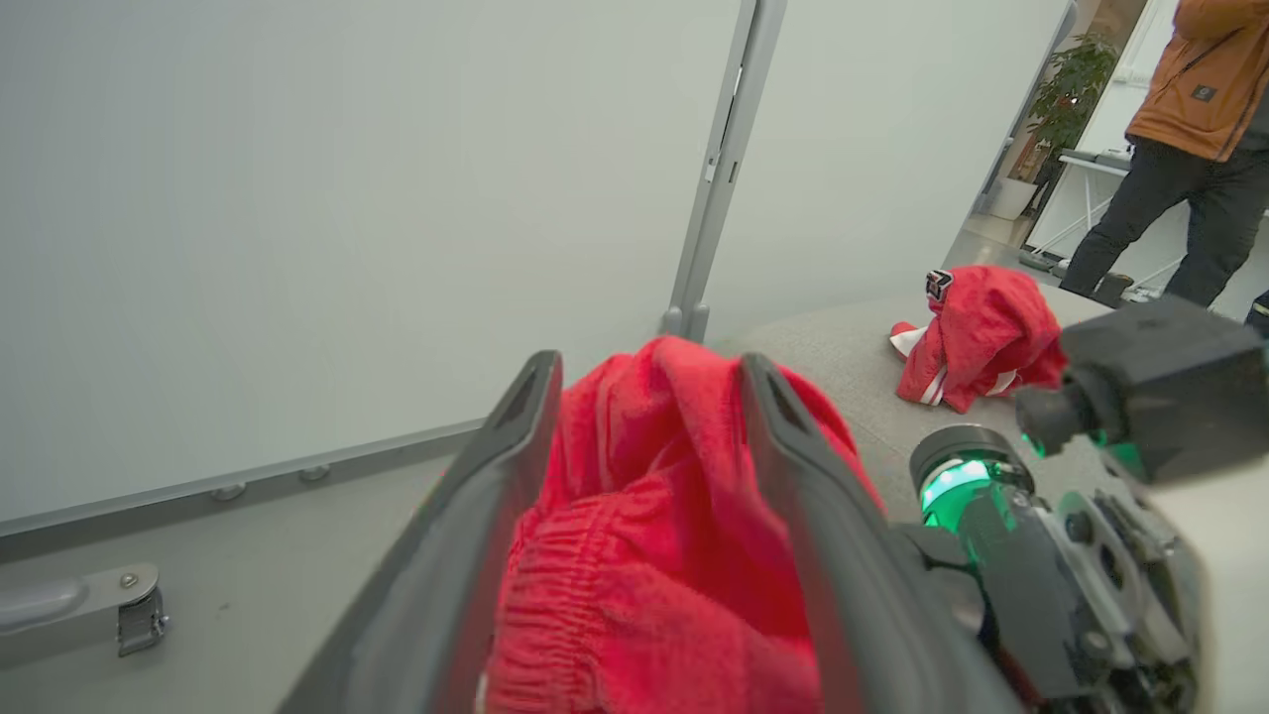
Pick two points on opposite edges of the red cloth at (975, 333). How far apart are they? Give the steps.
Real size ≈ 13.6 cm
Edge pixels: (967, 267), (984, 395)
Size in pixels = sqrt((984 - 967)^2 + (395 - 267)^2) = 129 px
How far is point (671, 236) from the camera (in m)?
0.79
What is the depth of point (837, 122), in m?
0.88
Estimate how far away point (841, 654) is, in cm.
6.0
